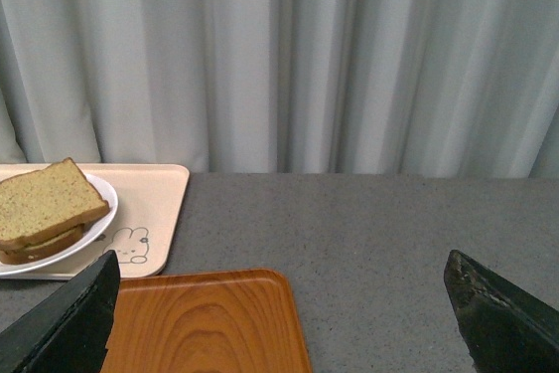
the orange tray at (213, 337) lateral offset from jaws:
Left by 37 millimetres.
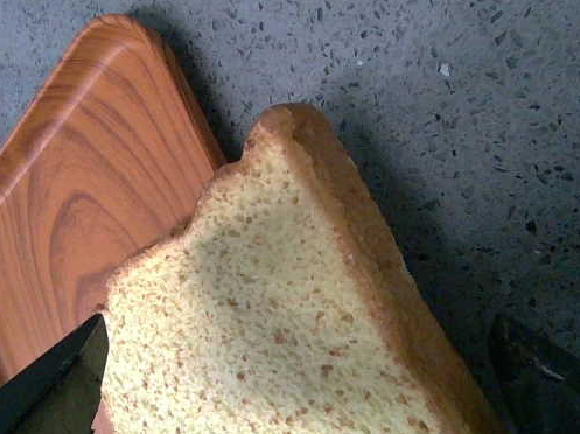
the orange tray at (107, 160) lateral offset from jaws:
Left by 65 millimetres.
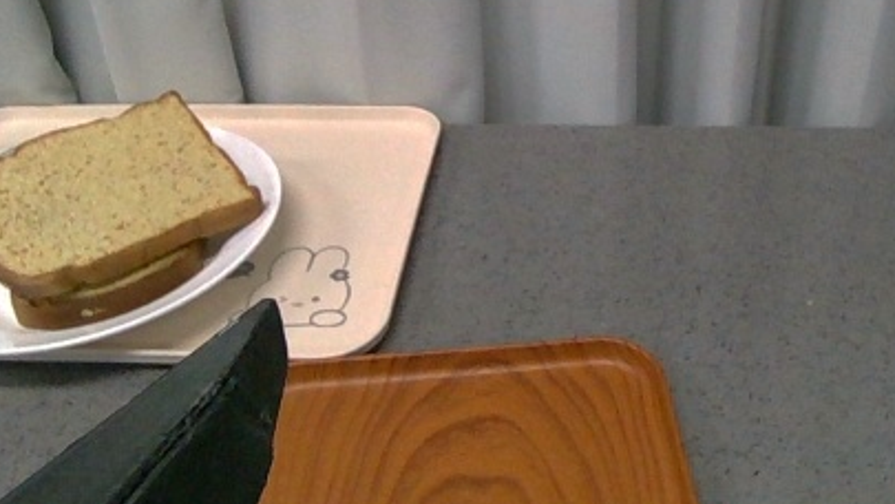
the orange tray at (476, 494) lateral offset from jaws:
Left by 47 millimetres.
